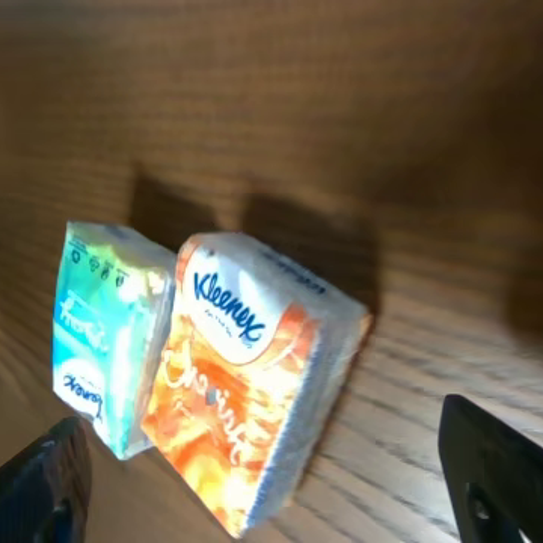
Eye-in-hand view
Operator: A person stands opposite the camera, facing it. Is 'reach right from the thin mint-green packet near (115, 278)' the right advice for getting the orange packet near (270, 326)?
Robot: no
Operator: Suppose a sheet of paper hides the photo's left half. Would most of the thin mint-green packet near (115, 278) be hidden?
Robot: yes
